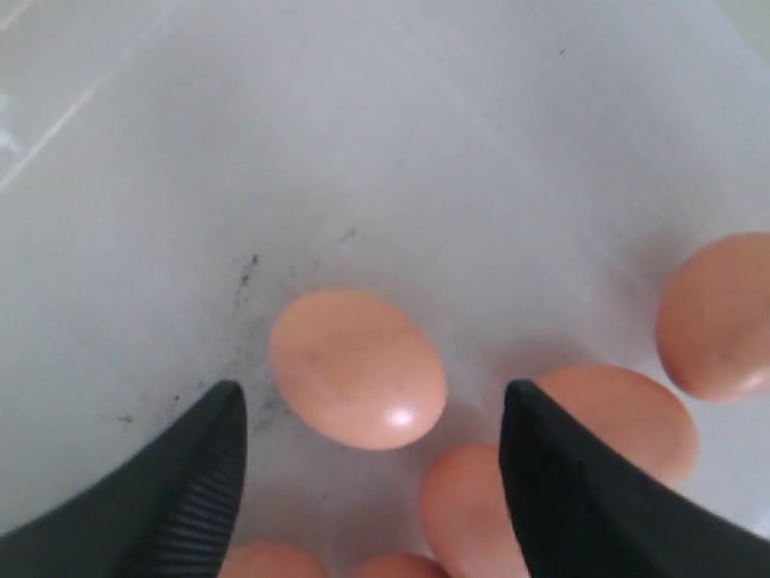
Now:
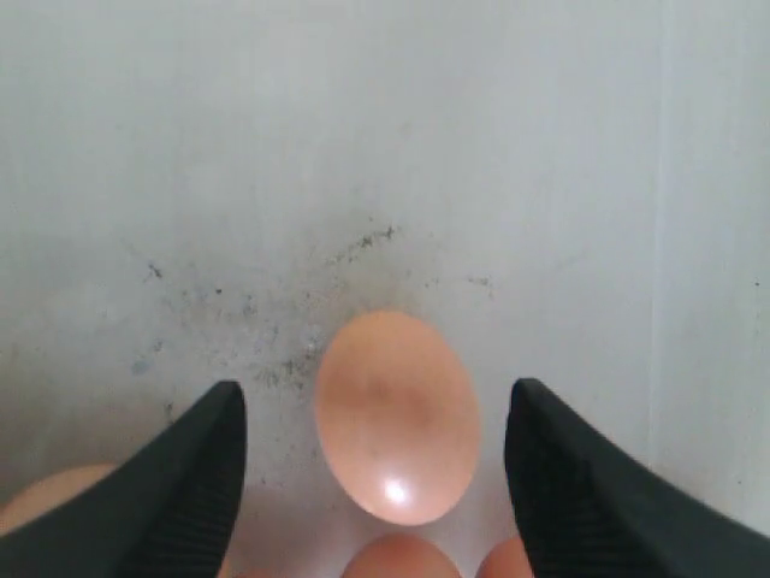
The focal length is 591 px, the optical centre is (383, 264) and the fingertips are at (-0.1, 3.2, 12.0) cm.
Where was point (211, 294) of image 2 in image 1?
[173, 402]
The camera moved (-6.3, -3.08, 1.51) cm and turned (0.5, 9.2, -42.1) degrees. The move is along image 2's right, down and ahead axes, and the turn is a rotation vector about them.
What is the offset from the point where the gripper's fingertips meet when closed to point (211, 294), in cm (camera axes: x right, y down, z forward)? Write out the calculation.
In image 1: (173, 402)
Lens distortion: small
Corrected for the turn = (173, 402) rotated by (-0.5, -9.2, 42.1) degrees = (21, 192)
Parallax in x = 21 − 211 = -190 px
Pixels from centre = 21 − 383 = -362 px
Depth = (focal length × move right − pixels from centre × move ahead) / parallax = (591 × (-6.3) − (-362) × 1.51) / (-190) = (-3723.3 − (-546.62)) / (-190) = -3176.68 / (-190) = 16.7 cm
Right of the camera = (x − centre x) × depth / focal length = (211 − 383) × 16.7 / 591 = -4.9 cm
Down from the camera = (y − centre y) × depth / focal length = (294 − 264) × 16.7 / 591 = 0.8 cm
From the fingertips = (right, down, depth) − fingertips = (-4.9, 0.8, 16.7) − (-0.1, 3.2, 12.0) = (-4.8, -2.4, 4.7) cm
If I closed now, would that point be between the fingertips? no
